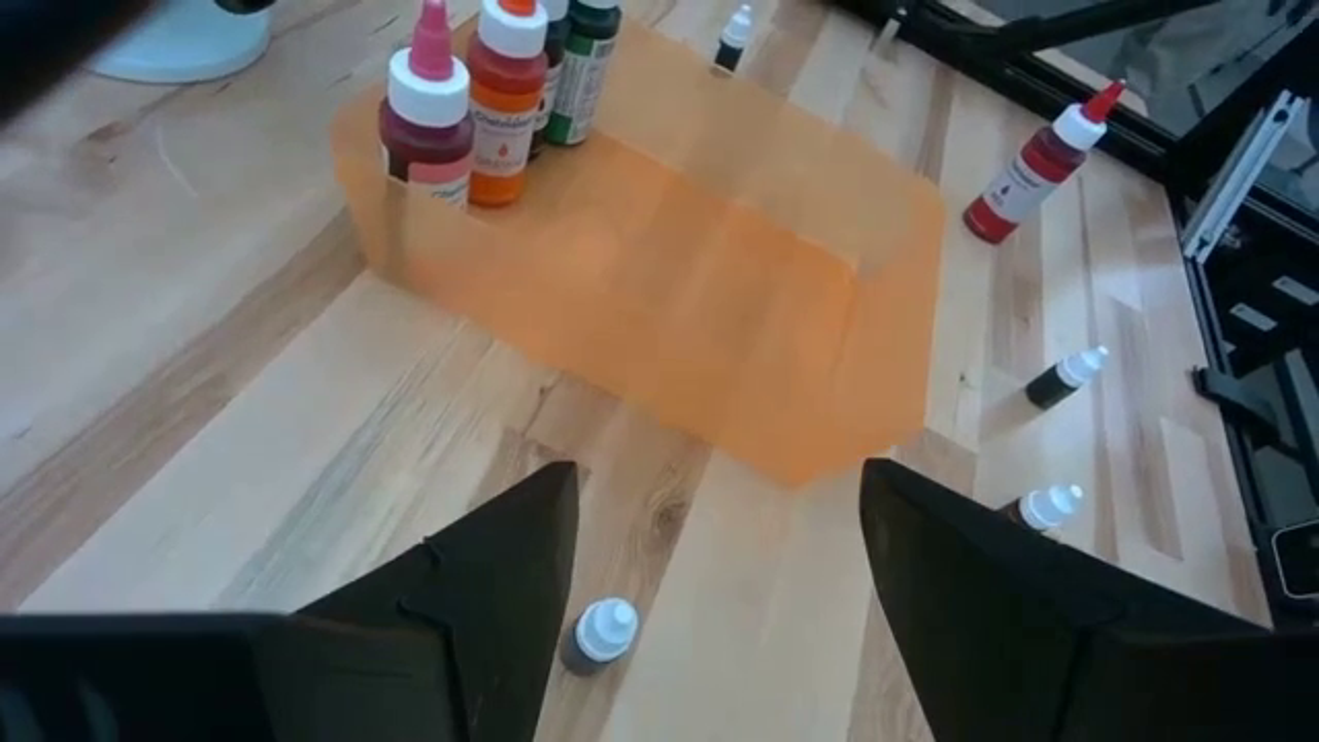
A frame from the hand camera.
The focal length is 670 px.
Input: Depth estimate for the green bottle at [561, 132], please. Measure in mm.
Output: 375 millimetres
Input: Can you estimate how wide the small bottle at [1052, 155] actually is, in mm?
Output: 33 millimetres
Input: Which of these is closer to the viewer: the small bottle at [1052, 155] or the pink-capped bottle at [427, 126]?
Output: the pink-capped bottle
